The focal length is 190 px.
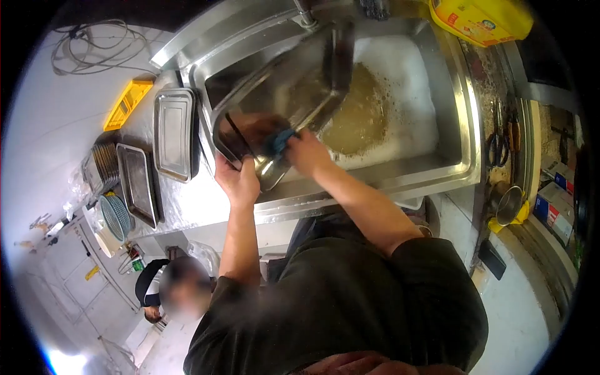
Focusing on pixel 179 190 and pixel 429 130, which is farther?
pixel 179 190

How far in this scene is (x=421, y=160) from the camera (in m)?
0.56

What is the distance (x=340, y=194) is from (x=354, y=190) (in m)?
0.03

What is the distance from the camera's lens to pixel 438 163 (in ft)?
1.81

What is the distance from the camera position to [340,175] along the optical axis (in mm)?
374

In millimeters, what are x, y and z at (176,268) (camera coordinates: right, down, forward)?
(-1376, 870, 1840)

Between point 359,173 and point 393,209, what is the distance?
0.31m

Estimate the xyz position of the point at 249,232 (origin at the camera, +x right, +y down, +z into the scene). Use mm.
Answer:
(-83, 72, 353)

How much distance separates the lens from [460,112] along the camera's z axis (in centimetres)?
31.7

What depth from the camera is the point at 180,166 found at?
0.57m

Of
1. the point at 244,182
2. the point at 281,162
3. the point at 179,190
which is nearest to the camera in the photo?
the point at 244,182

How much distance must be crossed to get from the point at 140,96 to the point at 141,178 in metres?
0.38

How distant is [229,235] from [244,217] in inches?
2.17

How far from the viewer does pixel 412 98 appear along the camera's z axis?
47.5 cm

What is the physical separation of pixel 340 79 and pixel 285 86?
0.984 feet

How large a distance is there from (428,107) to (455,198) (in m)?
0.49

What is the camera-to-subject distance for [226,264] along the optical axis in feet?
1.18

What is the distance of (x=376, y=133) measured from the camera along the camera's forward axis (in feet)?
1.83

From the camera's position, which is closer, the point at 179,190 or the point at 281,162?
the point at 281,162

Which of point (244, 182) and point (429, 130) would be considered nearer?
point (244, 182)

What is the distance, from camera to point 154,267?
162.7cm

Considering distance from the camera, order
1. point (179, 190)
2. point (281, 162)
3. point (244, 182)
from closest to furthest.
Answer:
point (244, 182), point (281, 162), point (179, 190)

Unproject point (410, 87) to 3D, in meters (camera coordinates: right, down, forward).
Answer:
(0.373, -0.341, 0.459)
